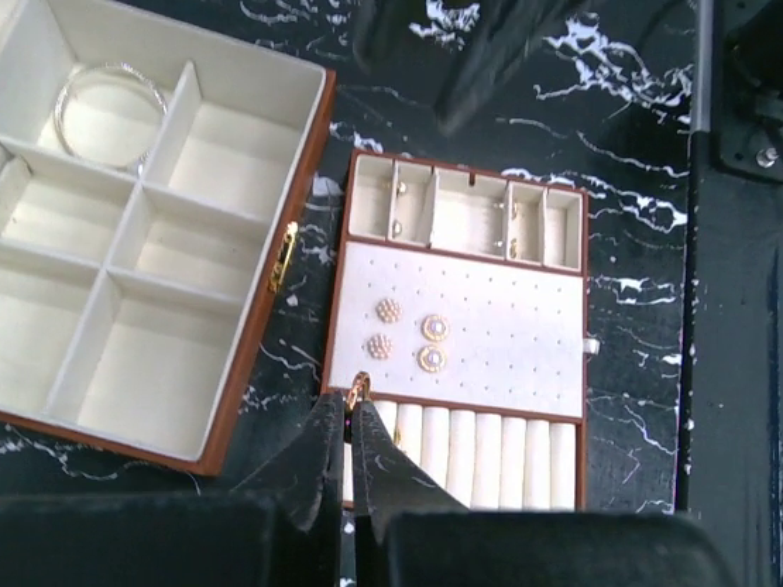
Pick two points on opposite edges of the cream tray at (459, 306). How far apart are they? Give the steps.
Real span ≈ 15.3 cm
Edges: (331, 318), (586, 351)
Span in pixels = √((586 - 331)² + (351 - 318)²) = 257 px
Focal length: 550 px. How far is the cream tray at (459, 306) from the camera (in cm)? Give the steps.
Distance from the camera = focal length · real span / span in pixels = 550 · 15.3 / 257 = 32.7 cm
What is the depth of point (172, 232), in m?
0.33
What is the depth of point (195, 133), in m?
0.35
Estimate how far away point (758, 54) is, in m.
0.40
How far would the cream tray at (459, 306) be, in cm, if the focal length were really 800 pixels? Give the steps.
Distance from the camera = focal length · real span / span in pixels = 800 · 15.3 / 257 = 47.6 cm
